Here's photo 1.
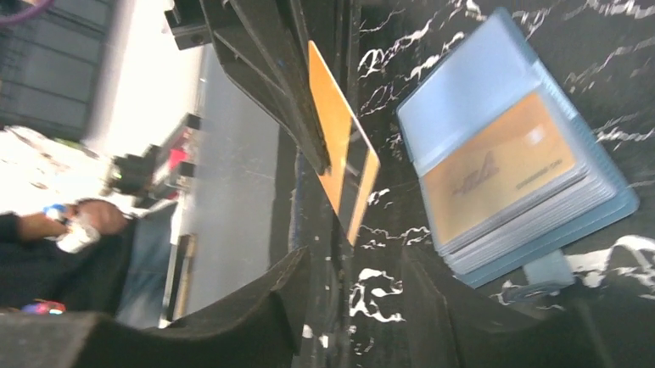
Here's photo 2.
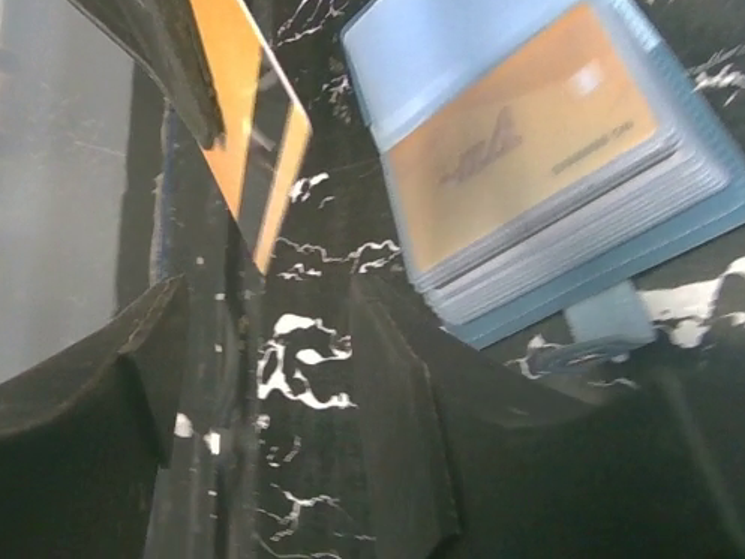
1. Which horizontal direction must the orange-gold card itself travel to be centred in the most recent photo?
left
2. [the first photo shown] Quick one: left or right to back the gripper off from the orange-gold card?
left
